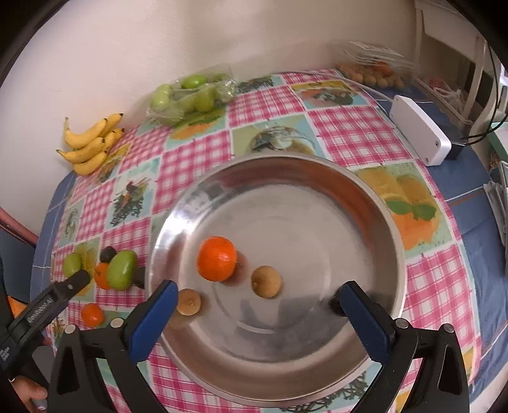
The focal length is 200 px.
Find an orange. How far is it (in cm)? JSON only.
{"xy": [216, 263], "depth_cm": 15.4}
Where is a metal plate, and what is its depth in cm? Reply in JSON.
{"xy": [300, 215], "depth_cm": 19.0}
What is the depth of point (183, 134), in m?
0.301
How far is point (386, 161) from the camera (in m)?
0.195
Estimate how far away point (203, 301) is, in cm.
17.3
